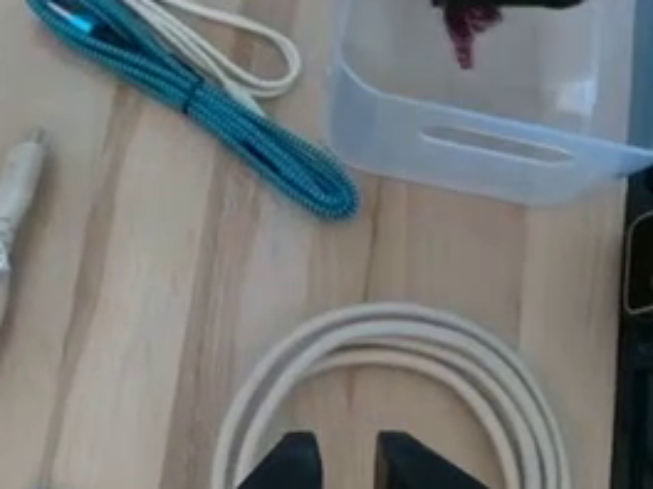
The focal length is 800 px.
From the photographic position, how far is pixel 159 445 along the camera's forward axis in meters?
0.31

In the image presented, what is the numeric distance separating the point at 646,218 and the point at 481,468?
0.13 m

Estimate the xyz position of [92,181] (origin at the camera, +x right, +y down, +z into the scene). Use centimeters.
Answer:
(-9.9, -2.6, 33.5)

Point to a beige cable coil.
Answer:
(528, 416)

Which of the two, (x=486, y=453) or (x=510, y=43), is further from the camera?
(x=510, y=43)

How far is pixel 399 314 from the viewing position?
0.33m

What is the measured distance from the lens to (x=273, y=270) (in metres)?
0.34

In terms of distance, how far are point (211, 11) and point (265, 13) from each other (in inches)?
0.99

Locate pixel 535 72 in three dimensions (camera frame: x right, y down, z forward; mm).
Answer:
(95, -78, 383)

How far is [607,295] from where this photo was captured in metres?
0.36

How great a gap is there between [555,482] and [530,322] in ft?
0.23

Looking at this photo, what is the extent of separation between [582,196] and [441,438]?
0.12 meters

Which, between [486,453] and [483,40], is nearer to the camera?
[486,453]

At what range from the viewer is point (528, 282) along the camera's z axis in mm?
354

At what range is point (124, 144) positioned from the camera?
342 millimetres

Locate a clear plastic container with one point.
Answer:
(523, 77)

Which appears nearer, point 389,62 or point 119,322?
point 119,322

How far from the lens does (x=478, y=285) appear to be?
0.35 metres

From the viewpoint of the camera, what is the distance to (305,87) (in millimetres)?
362
